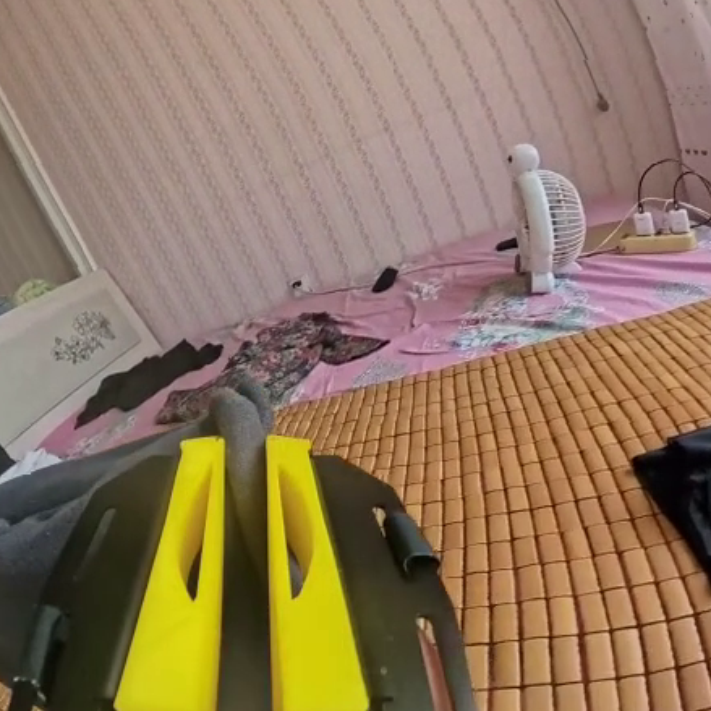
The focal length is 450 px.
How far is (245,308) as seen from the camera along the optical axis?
6.915 ft

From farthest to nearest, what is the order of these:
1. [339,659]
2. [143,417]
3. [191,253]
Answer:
[191,253], [143,417], [339,659]

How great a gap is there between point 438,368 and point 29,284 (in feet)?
6.181

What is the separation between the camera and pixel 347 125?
5.739 feet

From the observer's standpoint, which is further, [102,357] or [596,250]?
[102,357]

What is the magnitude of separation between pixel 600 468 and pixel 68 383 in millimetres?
1829

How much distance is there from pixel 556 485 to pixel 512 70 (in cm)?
170.4

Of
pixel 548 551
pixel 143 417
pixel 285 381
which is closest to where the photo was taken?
pixel 548 551

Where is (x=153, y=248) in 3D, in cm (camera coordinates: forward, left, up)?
(203.1, 94.6, 54.6)

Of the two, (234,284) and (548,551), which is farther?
(234,284)

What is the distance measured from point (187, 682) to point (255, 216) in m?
2.032

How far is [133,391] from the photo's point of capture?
4.961ft

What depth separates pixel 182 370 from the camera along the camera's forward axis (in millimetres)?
1614

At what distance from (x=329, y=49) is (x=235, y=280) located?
3.567 feet

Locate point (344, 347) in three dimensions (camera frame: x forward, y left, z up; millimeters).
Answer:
(1147, 27, 21)

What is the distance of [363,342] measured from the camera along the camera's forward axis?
1136 mm

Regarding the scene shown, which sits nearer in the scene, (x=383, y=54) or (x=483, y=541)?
(x=483, y=541)

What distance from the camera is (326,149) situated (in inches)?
70.62

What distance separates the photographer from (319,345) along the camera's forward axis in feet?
3.857

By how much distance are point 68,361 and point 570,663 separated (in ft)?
6.327

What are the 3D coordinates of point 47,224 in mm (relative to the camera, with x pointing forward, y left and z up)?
(1941, 1516, 744)

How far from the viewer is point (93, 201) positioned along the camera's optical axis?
6.403ft

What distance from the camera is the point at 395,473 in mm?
617
